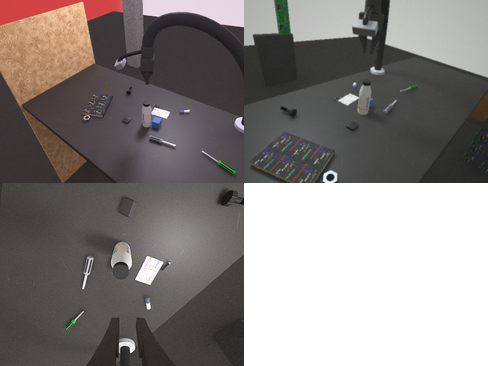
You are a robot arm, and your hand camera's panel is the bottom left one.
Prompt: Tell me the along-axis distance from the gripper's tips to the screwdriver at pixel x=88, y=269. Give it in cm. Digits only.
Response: 22.1

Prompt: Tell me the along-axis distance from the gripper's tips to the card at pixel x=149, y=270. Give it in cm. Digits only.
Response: 23.6

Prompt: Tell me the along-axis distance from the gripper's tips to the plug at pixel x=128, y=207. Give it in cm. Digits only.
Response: 23.1

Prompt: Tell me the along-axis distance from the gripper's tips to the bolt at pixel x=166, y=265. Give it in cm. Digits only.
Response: 23.0

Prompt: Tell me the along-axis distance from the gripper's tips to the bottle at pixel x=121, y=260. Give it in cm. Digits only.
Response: 12.0

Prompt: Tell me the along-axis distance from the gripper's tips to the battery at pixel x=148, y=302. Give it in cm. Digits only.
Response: 22.0

